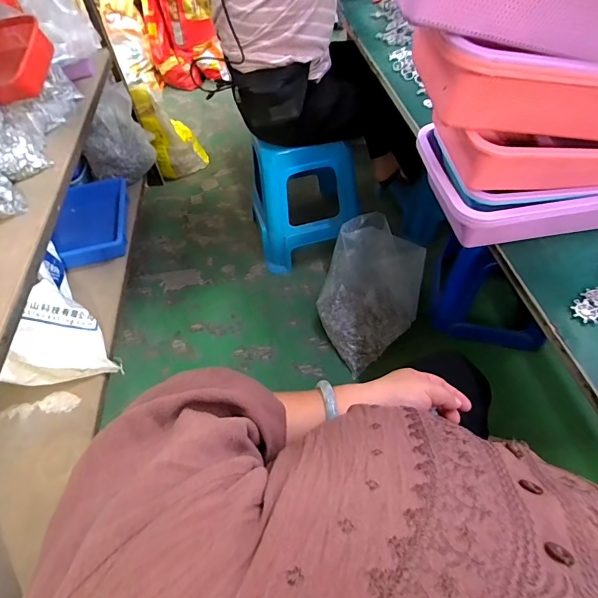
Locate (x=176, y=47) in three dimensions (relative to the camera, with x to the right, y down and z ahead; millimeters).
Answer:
(-719, -1480, 2316)

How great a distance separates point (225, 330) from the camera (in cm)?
139.1

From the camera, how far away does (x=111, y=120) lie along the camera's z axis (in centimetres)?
144.1

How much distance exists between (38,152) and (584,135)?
3.836ft

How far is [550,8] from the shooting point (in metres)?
0.342

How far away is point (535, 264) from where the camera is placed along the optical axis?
1.808 feet

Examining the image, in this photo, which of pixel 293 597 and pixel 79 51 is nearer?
pixel 293 597

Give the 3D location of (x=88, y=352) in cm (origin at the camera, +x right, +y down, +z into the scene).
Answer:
(-55.9, 14.2, 104.5)

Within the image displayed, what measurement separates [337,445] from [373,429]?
2.8cm

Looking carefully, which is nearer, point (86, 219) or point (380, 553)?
point (380, 553)

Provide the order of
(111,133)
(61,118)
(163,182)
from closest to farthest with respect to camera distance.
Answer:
(61,118) < (111,133) < (163,182)

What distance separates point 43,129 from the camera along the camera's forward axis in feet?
3.503

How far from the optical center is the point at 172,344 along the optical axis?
1.376 metres

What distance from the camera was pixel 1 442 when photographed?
0.997m

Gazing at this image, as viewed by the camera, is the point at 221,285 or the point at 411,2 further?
the point at 221,285

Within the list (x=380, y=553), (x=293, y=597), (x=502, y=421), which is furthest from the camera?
(x=502, y=421)

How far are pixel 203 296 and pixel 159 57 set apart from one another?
1.750 meters

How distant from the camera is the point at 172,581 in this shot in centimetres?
13.3

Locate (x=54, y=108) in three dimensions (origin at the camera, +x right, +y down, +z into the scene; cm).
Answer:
(-71.3, -55.5, 114.9)

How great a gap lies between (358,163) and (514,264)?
3.680ft

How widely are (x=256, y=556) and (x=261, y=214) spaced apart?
4.532 ft

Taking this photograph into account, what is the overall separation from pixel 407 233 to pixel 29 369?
1.385 meters

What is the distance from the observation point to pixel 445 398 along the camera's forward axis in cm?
40.9
